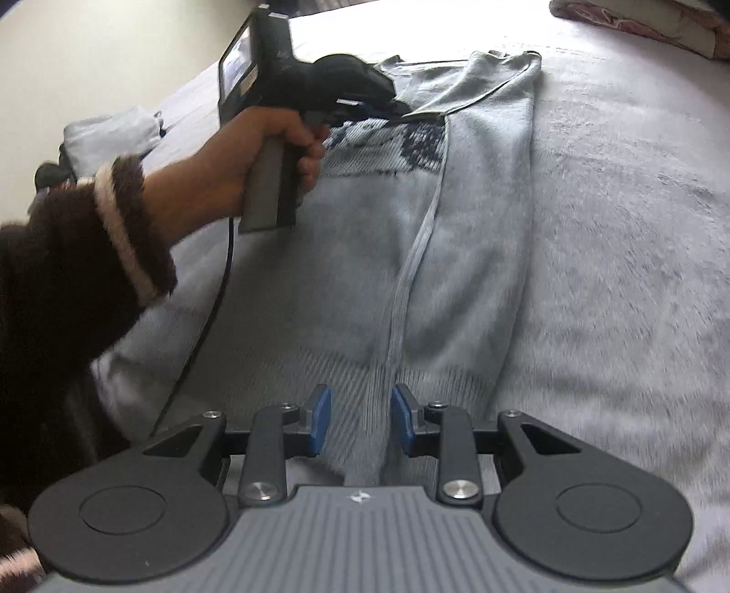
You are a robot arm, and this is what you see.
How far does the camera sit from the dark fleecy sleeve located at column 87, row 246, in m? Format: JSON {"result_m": 0.154}
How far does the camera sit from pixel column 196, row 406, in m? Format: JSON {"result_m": 0.207}
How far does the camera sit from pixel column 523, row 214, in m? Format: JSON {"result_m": 0.208}
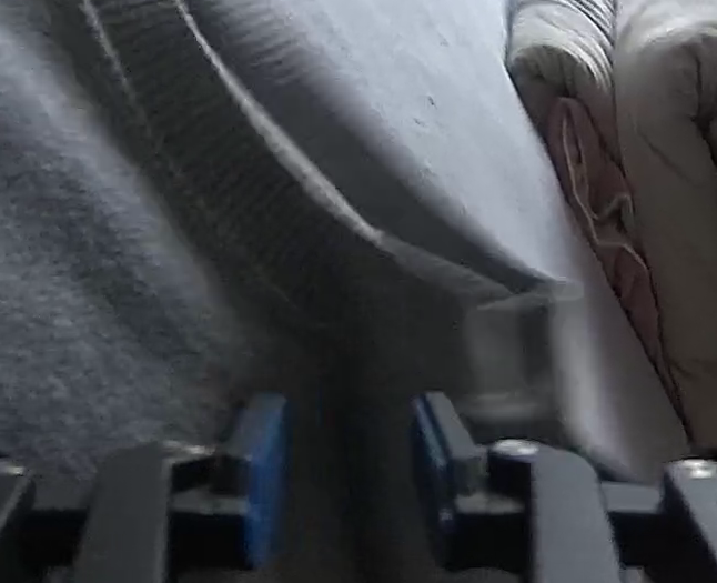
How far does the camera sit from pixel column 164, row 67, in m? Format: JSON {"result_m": 0.168}
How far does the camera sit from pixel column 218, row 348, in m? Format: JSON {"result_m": 0.160}
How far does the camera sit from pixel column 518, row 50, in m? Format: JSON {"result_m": 0.709}
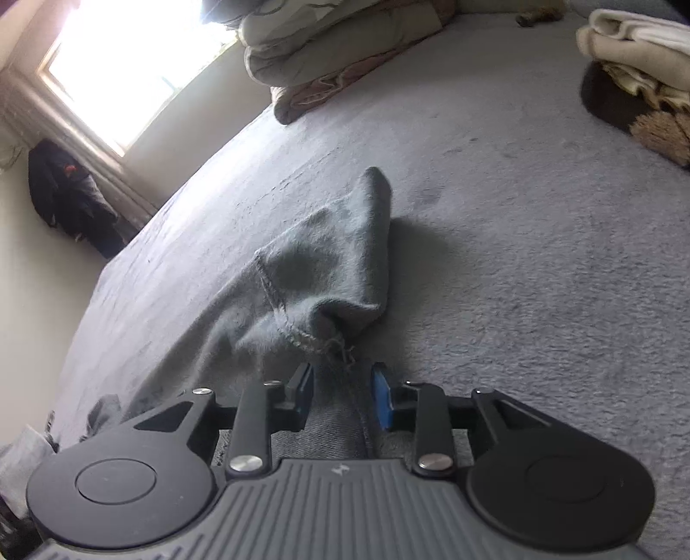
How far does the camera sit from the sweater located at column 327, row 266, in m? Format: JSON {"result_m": 0.190}
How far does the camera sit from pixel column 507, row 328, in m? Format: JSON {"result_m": 0.133}
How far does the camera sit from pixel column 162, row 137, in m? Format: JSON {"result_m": 1.985}
